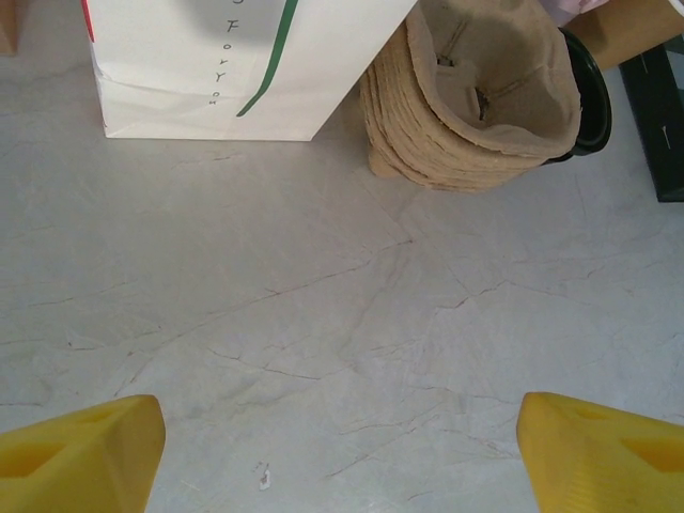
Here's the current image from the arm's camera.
**Question:** For a straight-on approach to the white paper bag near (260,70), what lateral and vertical repositioning does the gripper need first (inches)? Just the number. Count right and down as positive.
**Answer:** [-1.2, -2.6]

**Question:** How far does the TCP still need to travel forward to reach the level of the white paper bag (inches)? Just the number.
**Answer:** 4.6

